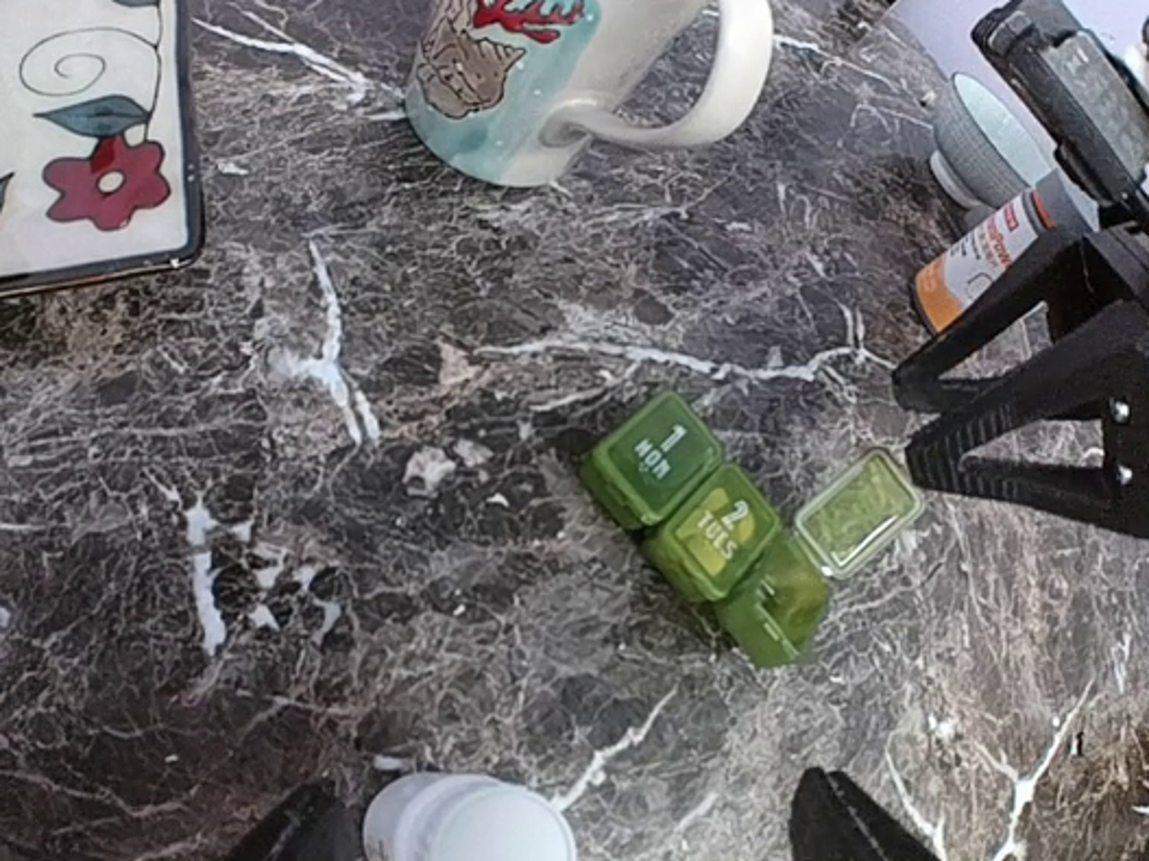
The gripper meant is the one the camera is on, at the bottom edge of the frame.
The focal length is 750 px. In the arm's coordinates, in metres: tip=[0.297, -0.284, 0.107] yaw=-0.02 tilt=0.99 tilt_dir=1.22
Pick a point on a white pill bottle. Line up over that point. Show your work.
White pill bottle: pixel (472, 853)
Going straight down, the gripper lands at: (483, 813)
Offset right in the picture ~ -0.002 m
Offset up in the picture ~ -0.007 m
Picture right, in the arm's axes = (cos(yaw), sin(yaw)) = (cos(-0.02), sin(-0.02)) = (1.000, -0.020)
Picture up, in the arm's axes = (-sin(yaw), cos(yaw)) = (0.020, 1.000)
Move = offset right * picture right + offset up * picture up = -0.002 * (1.000, -0.020) + (-0.007) * (0.020, 1.000) = (-0.002, -0.007) m
New position = tip + move = (0.297, -0.284) + (-0.002, -0.007) = (0.295, -0.291) m
Length of the move = sqrt((-0.002)**2 + (-0.007)**2) = 0.007 m
Already lined up (within 0.02 m)? 0.007 < 0.02, so yes
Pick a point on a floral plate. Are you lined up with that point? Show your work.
Floral plate: pixel (31, 105)
Going straight down, the gripper lands at: (483, 813)
Offset right in the picture ~ -0.154 m
Offset up in the picture ~ 0.187 m
Picture right, in the arm's axes = (cos(yaw), sin(yaw)) = (cos(-0.02), sin(-0.02)) = (1.000, -0.020)
Picture up, in the arm's axes = (-sin(yaw), cos(yaw)) = (0.020, 1.000)
Move = offset right * picture right + offset up * picture up = -0.154 * (1.000, -0.020) + 0.187 * (0.020, 1.000) = (-0.150, 0.190) m
New position = tip + move = (0.297, -0.284) + (-0.150, 0.190) = (0.147, -0.094) m
Length of the move = sqrt((-0.150)**2 + 0.190**2) = 0.242 m
Lined up (within 0.02 m)? 0.242 >= 0.02, so no
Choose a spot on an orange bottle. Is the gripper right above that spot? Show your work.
Orange bottle: pixel (980, 258)
Going straight down, the gripper lands at: (483, 813)
Offset right in the picture ~ 0.249 m
Offset up in the picture ~ 0.229 m
Picture right, in the arm's axes = (cos(yaw), sin(yaw)) = (cos(-0.02), sin(-0.02)) = (1.000, -0.020)
Picture up, in the arm's axes = (-sin(yaw), cos(yaw)) = (0.020, 1.000)
Move = offset right * picture right + offset up * picture up = 0.249 * (1.000, -0.020) + 0.229 * (0.020, 1.000) = (0.254, 0.224) m
New position = tip + move = (0.297, -0.284) + (0.254, 0.224) = (0.551, -0.060) m
Length of the move = sqrt(0.254**2 + 0.224**2) = 0.339 m
Lined up (within 0.02 m)? 0.339 >= 0.02, so no
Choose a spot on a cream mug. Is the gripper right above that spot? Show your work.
Cream mug: pixel (576, 18)
Going straight down, the gripper lands at: (483, 813)
Offset right in the picture ~ 0.009 m
Offset up in the picture ~ 0.201 m
Picture right, in the arm's axes = (cos(yaw), sin(yaw)) = (cos(-0.02), sin(-0.02)) = (1.000, -0.020)
Picture up, in the arm's axes = (-sin(yaw), cos(yaw)) = (0.020, 1.000)
Move = offset right * picture right + offset up * picture up = 0.009 * (1.000, -0.020) + 0.201 * (0.020, 1.000) = (0.013, 0.201) m
New position = tip + move = (0.297, -0.284) + (0.013, 0.201) = (0.310, -0.083) m
Length of the move = sqrt(0.013**2 + 0.201**2) = 0.201 m
Lined up (within 0.02 m)? 0.201 >= 0.02, so no
